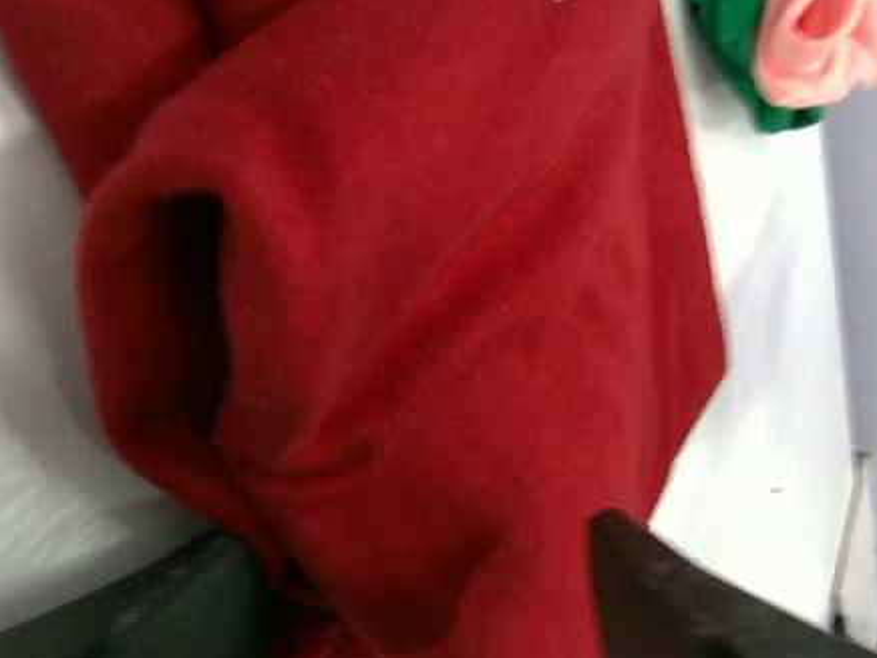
As viewed by the camera, the pink shirt at x=821, y=39 sits, relative to the gripper fingers, on the right.
Considering only the image's vertical axis, the way the red cloth at x=397, y=282 lies from the pink shirt at x=821, y=39 is down.
Relative to the red cloth at x=397, y=282, the pink shirt at x=821, y=39 in camera depth is farther.
direction to move the red cloth at x=397, y=282 to reach the pink shirt at x=821, y=39, left or right: right
